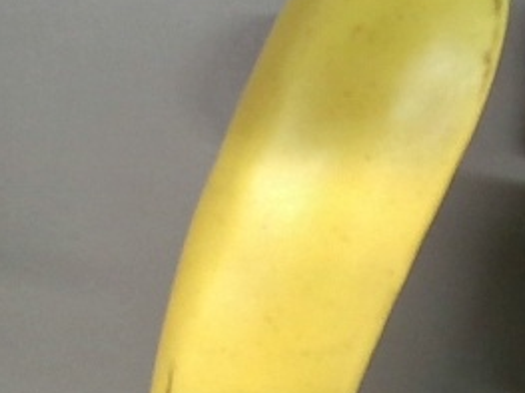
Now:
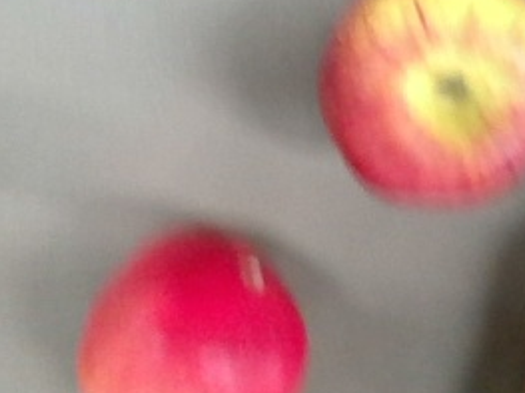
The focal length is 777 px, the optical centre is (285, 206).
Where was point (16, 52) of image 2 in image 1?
out of view
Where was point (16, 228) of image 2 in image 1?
[190, 50]
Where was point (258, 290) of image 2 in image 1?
hidden
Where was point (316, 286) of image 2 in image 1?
hidden
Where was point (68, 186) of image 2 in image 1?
[222, 14]
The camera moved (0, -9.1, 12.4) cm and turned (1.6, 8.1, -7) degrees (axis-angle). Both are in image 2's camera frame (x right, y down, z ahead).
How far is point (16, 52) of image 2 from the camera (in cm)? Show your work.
Same point in image 1: out of view, so can't triangulate
Estimated depth ≈ 27.4 cm
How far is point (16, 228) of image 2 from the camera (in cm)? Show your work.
Same point in image 1: (190, 50)
Lens distortion: small
Without the rotation = (190, 50) rotated by (-1.6, -8.1, 7) degrees = (96, 51)
Parallax in y = 51 − 228 = -177 px
Pixels from centre = 51 − 206 = -155 px
Depth = (focal length × move down − pixels from centre × move ahead) / parallax = (777 × (-9.1) − (-155) × 12.4) / (-177) = (-7070.7 − (-1922)) / (-177) = -5148.7 / (-177) = 29.1 cm
